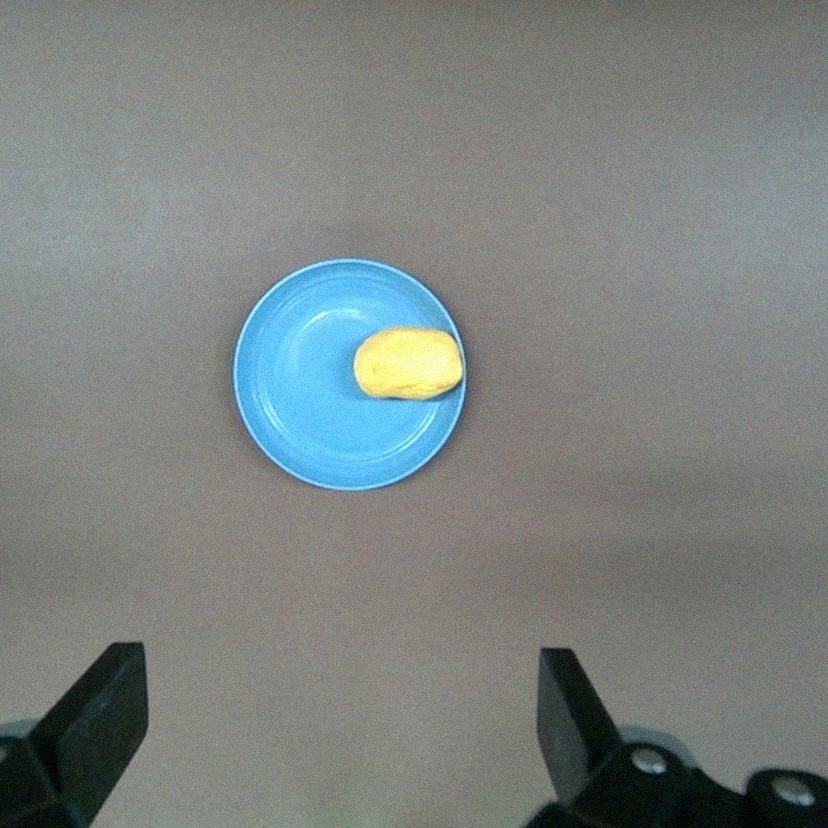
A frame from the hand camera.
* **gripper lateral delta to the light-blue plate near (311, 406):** Left 0.057m
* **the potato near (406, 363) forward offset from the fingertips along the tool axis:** 0.395m
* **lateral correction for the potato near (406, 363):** Right
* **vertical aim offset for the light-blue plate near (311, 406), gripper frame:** Up 0.019m
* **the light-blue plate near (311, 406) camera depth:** 0.594m
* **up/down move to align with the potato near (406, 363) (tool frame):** Up 0.058m
